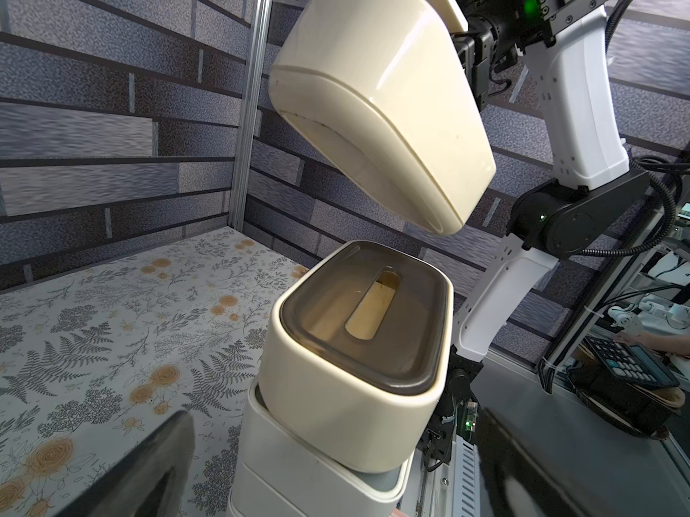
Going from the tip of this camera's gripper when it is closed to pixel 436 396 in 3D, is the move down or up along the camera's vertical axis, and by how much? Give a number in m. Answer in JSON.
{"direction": "down", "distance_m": 0.020}

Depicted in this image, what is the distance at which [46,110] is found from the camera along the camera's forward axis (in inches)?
18.93

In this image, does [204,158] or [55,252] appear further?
[204,158]

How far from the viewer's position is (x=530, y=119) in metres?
0.65

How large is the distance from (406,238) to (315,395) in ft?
2.29

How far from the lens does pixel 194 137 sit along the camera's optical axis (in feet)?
2.55

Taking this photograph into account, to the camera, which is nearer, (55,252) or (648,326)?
(55,252)

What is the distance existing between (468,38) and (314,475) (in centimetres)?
33.1

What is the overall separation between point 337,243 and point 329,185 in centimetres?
16.7

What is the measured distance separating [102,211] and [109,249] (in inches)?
3.62

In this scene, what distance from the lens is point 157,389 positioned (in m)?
0.43

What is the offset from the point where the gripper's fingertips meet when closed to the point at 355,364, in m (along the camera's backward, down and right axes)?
(-0.067, 0.005, 0.010)

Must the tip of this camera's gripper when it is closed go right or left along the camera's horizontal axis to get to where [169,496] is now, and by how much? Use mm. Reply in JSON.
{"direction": "left", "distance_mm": 46}

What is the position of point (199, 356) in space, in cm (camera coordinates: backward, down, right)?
(-50.1, 16.2, -25.8)

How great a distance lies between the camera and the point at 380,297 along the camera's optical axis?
10.03 inches

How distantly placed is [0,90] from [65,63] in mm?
106

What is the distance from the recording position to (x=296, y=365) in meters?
0.16

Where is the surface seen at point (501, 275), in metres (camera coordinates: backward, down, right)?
(-0.407, 0.022, 0.212)

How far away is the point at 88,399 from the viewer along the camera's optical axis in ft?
1.26

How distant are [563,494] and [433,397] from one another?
0.27 meters

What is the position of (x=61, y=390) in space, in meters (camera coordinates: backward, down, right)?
(-0.385, 0.171, -0.395)

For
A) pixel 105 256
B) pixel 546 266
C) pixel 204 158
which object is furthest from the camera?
pixel 204 158

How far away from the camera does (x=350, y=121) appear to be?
6.23 inches

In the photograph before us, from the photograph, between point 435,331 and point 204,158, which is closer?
point 435,331

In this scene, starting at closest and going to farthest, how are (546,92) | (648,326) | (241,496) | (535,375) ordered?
(241,496) → (546,92) → (535,375) → (648,326)

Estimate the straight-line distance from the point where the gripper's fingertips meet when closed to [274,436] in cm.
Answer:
12.4

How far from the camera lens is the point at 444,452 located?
0.47 m
